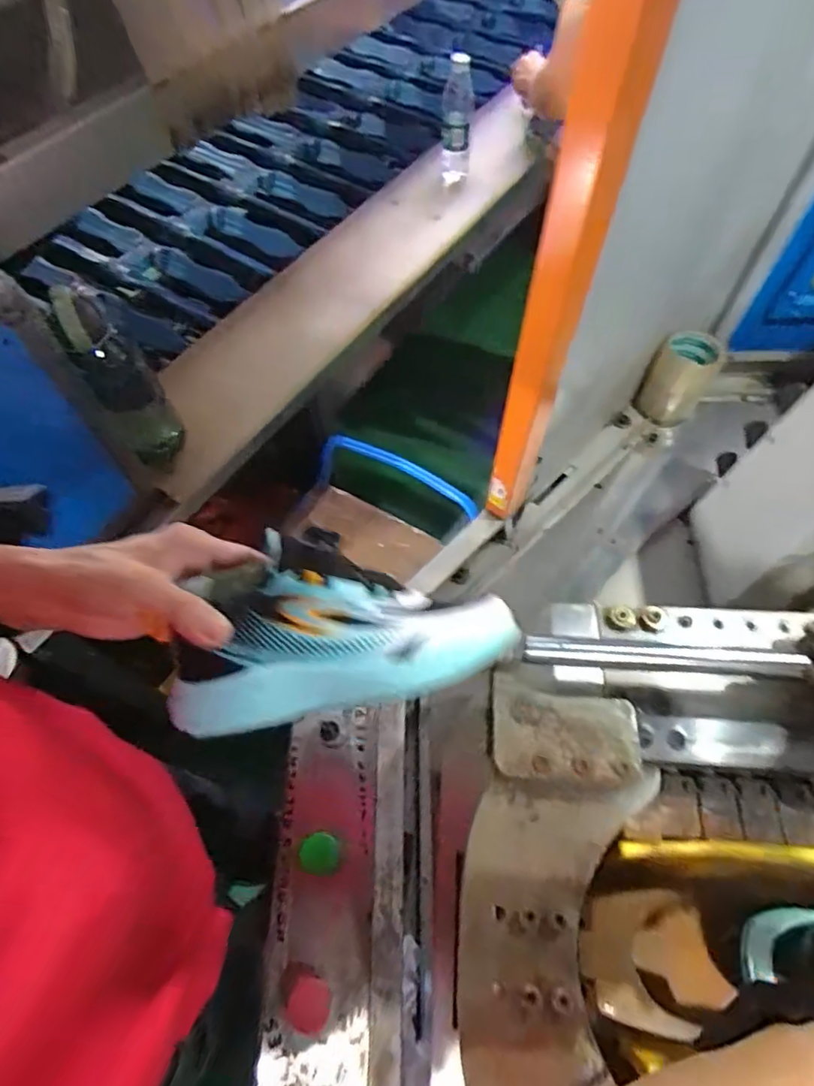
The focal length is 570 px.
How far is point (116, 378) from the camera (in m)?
0.775
